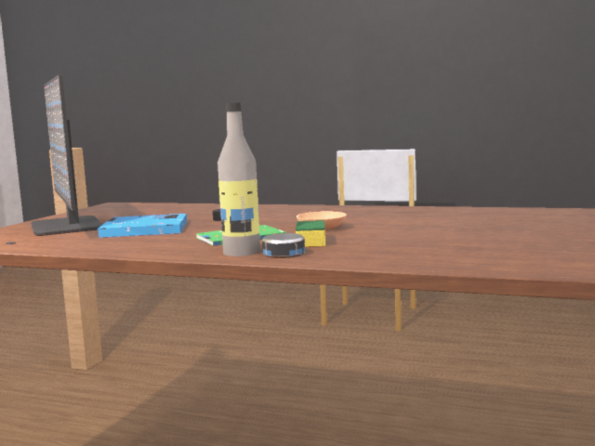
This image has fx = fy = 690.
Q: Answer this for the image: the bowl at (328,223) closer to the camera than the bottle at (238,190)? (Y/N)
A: N
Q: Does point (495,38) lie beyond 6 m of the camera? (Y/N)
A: N
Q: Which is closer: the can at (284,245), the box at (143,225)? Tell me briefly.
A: The can, I think.
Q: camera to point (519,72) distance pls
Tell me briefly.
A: Roughly 3.95 m.
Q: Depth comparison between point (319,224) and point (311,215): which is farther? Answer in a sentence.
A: I'd go with point (311,215).
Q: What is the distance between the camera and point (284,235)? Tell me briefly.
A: Roughly 1.38 m.
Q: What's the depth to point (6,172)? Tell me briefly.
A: Close to 5.21 m.
